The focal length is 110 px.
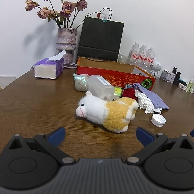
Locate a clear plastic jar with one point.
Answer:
(101, 88)

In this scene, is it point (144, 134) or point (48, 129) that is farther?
point (48, 129)

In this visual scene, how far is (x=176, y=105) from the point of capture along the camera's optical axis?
1.277ft

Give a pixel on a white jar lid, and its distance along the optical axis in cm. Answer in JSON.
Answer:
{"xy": [158, 120], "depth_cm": 25.0}

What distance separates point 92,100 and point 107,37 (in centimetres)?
53.5

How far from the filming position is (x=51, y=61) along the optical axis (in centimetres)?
39.9

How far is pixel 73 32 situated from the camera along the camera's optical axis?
23.00 inches

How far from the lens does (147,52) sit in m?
0.716

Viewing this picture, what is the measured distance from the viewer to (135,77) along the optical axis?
0.407 m

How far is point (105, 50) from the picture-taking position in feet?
2.091

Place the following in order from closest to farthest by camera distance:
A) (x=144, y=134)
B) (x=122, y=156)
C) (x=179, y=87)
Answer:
(x=144, y=134)
(x=122, y=156)
(x=179, y=87)

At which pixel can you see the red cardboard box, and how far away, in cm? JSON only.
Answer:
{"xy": [116, 74], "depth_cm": 39.6}

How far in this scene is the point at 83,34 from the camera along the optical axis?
58.9cm

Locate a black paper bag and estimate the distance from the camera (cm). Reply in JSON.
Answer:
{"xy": [100, 39], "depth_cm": 60.9}

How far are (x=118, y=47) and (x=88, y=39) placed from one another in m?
0.187

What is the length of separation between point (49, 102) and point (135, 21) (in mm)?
773

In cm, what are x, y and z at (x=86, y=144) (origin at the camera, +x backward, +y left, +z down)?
(-18.3, 1.8, 8.3)

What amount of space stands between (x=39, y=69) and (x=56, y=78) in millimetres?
82

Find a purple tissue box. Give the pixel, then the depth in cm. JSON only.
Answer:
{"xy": [49, 69], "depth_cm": 39.7}

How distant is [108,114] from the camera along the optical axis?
0.201m

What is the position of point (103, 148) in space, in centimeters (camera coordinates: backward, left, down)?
(-18.0, -1.1, 8.9)

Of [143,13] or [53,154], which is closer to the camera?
[53,154]
